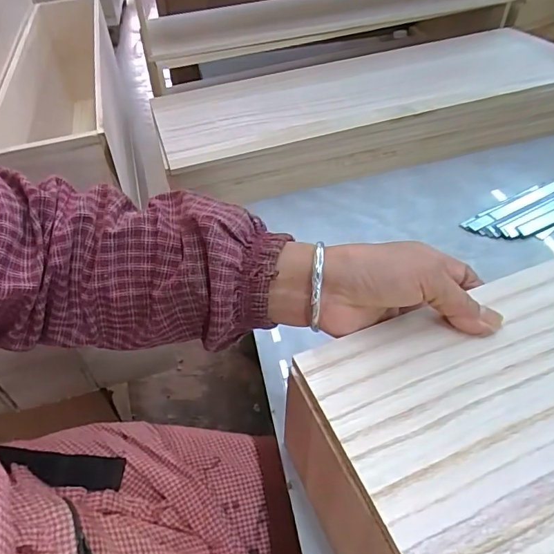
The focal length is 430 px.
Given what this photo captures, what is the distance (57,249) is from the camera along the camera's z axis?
0.267m

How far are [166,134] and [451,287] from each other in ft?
1.316

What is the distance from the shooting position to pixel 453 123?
577 mm

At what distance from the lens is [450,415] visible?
0.248 m

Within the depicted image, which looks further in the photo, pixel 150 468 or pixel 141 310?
pixel 150 468

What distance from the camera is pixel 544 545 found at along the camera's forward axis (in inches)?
8.25

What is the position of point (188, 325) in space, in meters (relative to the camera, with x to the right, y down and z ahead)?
(-0.065, 0.034, 0.313)

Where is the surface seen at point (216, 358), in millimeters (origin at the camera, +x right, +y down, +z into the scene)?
(-170, 218, 1200)

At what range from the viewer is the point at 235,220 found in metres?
0.281

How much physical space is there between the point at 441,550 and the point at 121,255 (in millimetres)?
230

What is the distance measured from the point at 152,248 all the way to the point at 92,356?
15.13 inches

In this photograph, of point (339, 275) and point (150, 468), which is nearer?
point (339, 275)

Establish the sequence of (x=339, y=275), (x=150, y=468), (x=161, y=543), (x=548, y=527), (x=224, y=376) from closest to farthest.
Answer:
(x=548, y=527) < (x=339, y=275) < (x=161, y=543) < (x=150, y=468) < (x=224, y=376)

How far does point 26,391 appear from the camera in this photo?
59.2 centimetres

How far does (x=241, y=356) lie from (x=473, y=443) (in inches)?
38.82

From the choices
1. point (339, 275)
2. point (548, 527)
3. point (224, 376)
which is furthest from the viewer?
point (224, 376)

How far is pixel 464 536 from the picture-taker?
0.211 metres

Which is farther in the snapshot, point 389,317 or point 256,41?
point 256,41

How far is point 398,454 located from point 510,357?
0.094 m

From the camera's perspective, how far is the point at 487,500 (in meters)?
0.220

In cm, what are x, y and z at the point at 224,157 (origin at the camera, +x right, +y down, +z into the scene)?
(-6.2, -14.1, 49.4)

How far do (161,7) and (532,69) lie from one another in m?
0.624

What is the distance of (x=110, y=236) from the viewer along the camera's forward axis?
27.2cm
